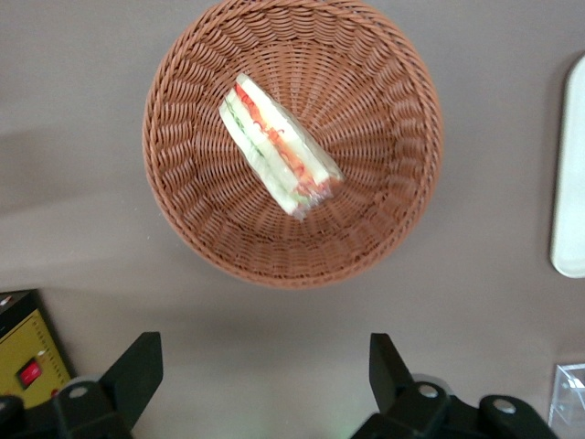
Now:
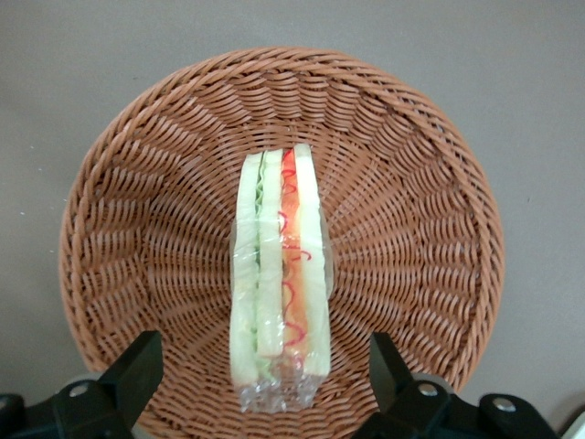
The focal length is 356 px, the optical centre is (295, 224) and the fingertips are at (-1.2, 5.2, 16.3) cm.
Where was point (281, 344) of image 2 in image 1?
[296, 180]
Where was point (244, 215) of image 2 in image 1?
[238, 138]
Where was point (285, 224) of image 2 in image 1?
[261, 125]
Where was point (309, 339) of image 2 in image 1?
[307, 167]
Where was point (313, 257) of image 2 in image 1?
[285, 128]
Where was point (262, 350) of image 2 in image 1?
[290, 189]
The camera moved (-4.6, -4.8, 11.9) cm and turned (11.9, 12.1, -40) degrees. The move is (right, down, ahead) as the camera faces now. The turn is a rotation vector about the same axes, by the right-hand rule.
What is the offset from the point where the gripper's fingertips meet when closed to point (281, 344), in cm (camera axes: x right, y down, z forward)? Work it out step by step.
Same point in image 1: (296, 180)
Lens distortion: small
Without the rotation = (296, 180) rotated by (-11.9, -12.1, 40) degrees = (229, 234)
Disparity in y = 234 - 344 = -110 px
Pixels from centre = 234 - 224 = 10 px
Depth = (focal length * move down - pixels from centre * move ahead) / disparity = (356 * (-4.8) - 10 * 11.9) / (-110) = (-1708.8 - 119) / (-110) = -1827.8 / (-110) = 16.6 cm
Right of the camera = (x - centre x) * depth / focal length = (281 - 295) * 16.6 / 356 = -0.7 cm
Down from the camera = (y - centre y) * depth / focal length = (344 - 224) * 16.6 / 356 = 5.6 cm
Offset = (right, down, depth) - fingertips = (-0.7, 5.6, 16.6) - (-1.2, 5.2, 16.3) = (0.5, 0.4, 0.3) cm
Between the fingers? yes
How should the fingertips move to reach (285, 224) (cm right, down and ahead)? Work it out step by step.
Same point in image 1: (261, 125)
Lens distortion: small
Without the rotation = (261, 125) rotated by (-11.9, -12.1, 40) degrees = (238, 171)
Disparity in y = 171 - 224 = -53 px
Pixels from centre = 171 - 224 = -53 px
Depth = (focal length * move down - pixels from centre * move ahead) / disparity = (356 * (-4.8) - (-53) * 11.9) / (-53) = (-1708.8 - (-630.7)) / (-53) = -1078.1 / (-53) = 20.3 cm
Right of the camera = (x - centre x) * depth / focal length = (285 - 295) * 20.3 / 356 = -0.6 cm
Down from the camera = (y - centre y) * depth / focal length = (224 - 224) * 20.3 / 356 = 0.0 cm
Offset = (right, down, depth) - fingertips = (-0.6, 0.0, 20.3) - (-1.2, 5.2, 16.3) = (0.6, -5.2, 4.0) cm
Between the fingers? no
